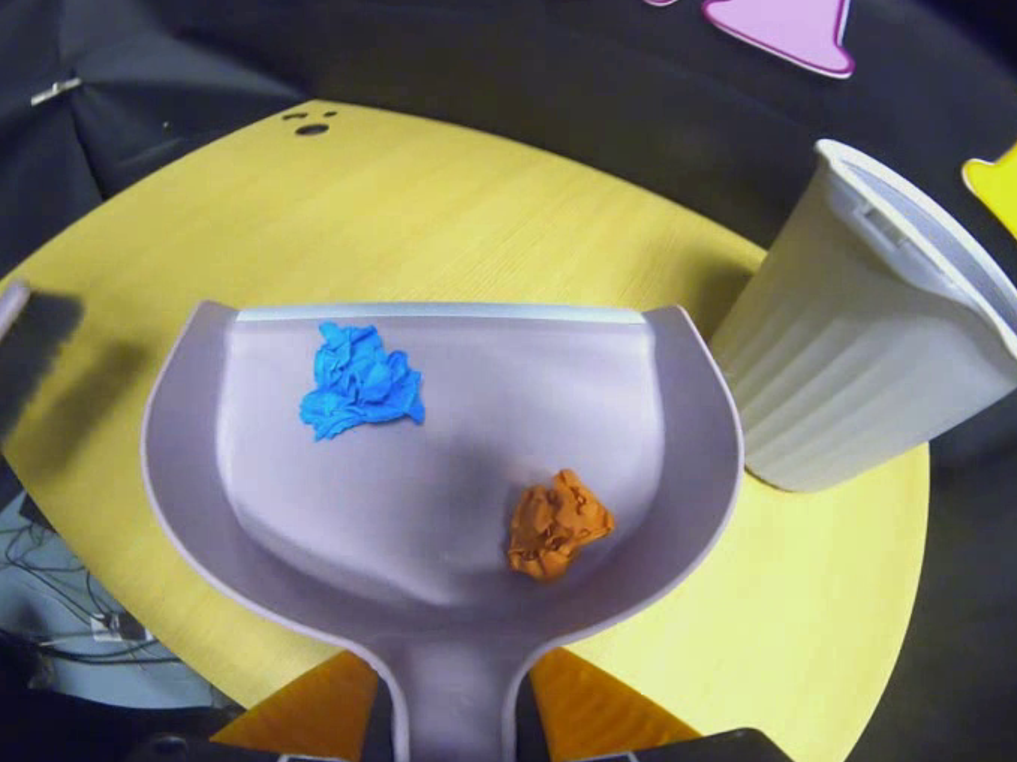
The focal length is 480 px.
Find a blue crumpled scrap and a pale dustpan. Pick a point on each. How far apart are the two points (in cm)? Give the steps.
Blue crumpled scrap: pixel (360, 382), depth ≈ 18.5 cm
Pale dustpan: pixel (450, 479), depth ≈ 17.5 cm
Gap in the image plane ≈ 5.5 cm
Depth gap = 18.5 - 17.5 = 1.0 cm
Distance = √(gap in the image plane² + depth gap²) = √(5.5² + 1.0²) = 5.6 cm
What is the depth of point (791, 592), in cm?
22.7
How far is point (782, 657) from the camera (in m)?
0.205
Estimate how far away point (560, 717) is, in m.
0.084
